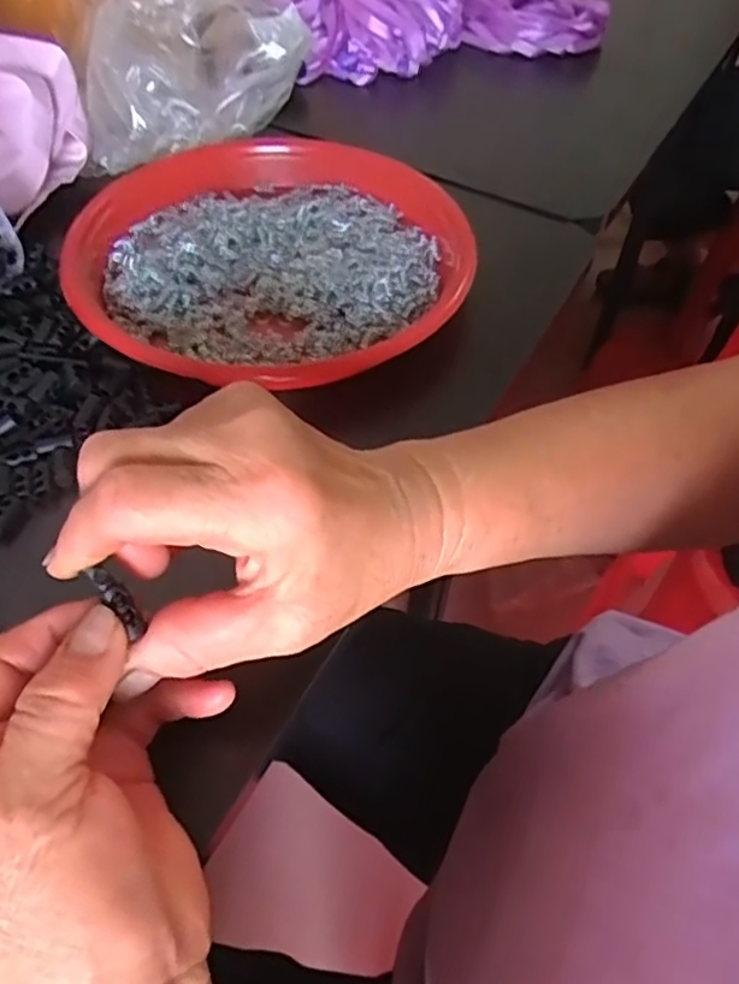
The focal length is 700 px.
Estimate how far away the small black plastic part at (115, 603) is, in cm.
22.7
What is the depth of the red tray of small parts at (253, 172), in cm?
42.8
